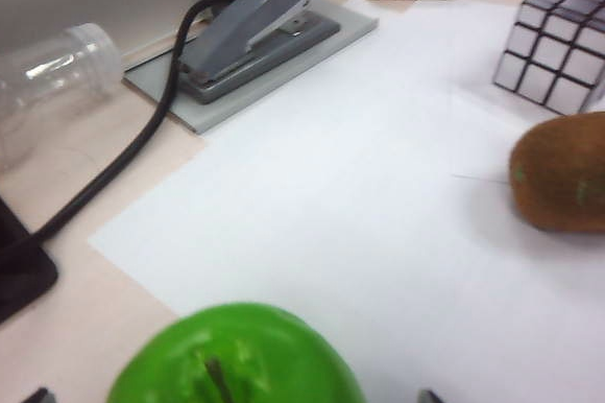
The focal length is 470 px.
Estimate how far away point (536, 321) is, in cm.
21.0
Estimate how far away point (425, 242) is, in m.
0.239
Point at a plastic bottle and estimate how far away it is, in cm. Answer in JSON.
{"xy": [1, 90], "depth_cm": 26.1}
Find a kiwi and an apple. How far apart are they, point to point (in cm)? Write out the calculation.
Kiwi: at (557, 159), depth ≈ 21.4 cm
Apple: at (237, 380), depth ≈ 13.0 cm
Gap across the image ≈ 15.3 cm
Depth gap = 21.4 − 13.0 = 8.4 cm
Distance = √(gap across the image² + depth gap²) = √(15.3² + 8.4²) = 17.5 cm
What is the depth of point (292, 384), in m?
0.128
